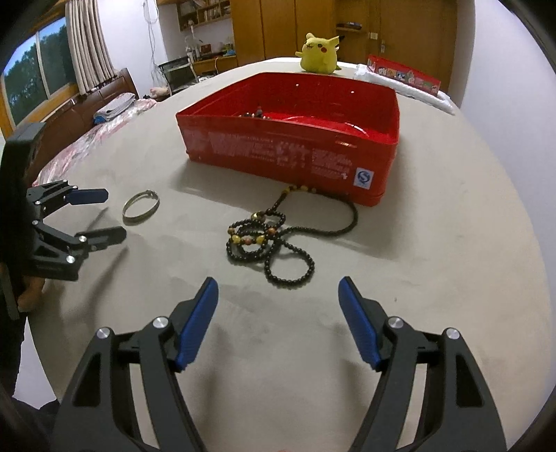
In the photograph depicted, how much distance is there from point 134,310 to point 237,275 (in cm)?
9.2

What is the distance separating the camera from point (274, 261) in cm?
15.6

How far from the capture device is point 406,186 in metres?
0.202

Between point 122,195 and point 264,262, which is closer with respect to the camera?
point 264,262

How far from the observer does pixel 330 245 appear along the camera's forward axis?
0.162 m

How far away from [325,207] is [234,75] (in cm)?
70.8

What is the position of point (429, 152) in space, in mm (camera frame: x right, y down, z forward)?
(232, -116, 252)

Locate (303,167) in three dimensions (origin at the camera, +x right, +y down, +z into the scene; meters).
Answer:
(0.023, -0.055, 0.188)

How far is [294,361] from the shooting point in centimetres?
11.1

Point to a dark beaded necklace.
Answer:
(271, 236)

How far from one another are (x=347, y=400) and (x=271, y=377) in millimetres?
50

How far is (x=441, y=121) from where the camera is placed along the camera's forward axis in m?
0.356

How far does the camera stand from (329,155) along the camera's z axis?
0.167m

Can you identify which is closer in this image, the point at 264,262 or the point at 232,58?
the point at 264,262

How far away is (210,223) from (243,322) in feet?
0.306

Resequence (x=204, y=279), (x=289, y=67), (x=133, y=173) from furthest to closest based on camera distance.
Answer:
(x=289, y=67) > (x=133, y=173) > (x=204, y=279)

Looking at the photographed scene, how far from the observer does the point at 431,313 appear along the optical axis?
0.118 metres

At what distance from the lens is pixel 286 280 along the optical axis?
0.469 ft

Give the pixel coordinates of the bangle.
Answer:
[140,207]
